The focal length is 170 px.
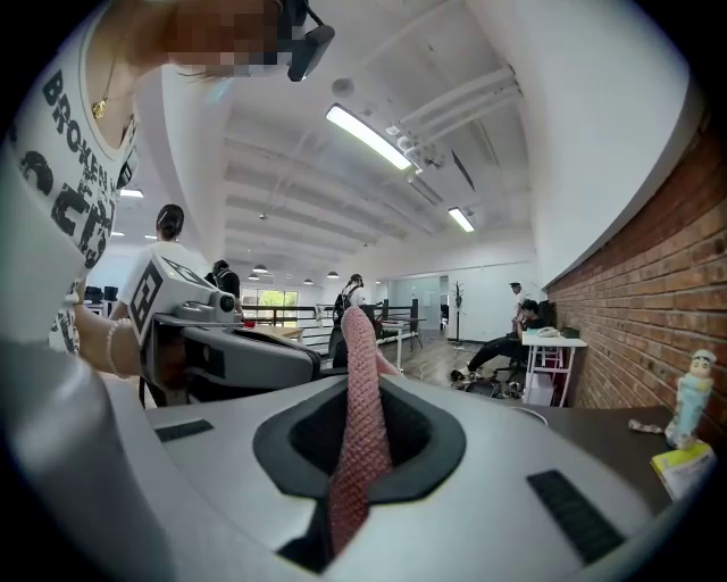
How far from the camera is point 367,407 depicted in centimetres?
7.3

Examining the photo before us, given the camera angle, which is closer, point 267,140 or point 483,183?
point 267,140

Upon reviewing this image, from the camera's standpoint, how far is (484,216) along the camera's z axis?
365.4 cm

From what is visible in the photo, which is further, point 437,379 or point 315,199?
point 315,199

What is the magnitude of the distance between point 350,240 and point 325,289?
6.544 ft

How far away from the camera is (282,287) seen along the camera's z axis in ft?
17.877

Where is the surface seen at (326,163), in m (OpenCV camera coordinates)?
(-0.675, -2.155, 2.515)

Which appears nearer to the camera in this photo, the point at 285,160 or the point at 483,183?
the point at 285,160

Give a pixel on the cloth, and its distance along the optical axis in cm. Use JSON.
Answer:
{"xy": [354, 340], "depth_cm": 10.5}

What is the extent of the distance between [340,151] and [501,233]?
14.927 ft

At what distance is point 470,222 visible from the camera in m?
3.509

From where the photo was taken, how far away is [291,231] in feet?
16.675

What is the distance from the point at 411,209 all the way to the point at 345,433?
15.570ft

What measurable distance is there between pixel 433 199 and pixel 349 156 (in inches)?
63.58

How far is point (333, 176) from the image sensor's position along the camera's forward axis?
8.993 ft

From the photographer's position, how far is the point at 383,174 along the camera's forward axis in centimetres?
290.5

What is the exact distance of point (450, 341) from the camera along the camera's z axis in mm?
4987

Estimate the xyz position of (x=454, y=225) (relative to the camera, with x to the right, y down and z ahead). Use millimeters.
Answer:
(2852, -2019, 4943)
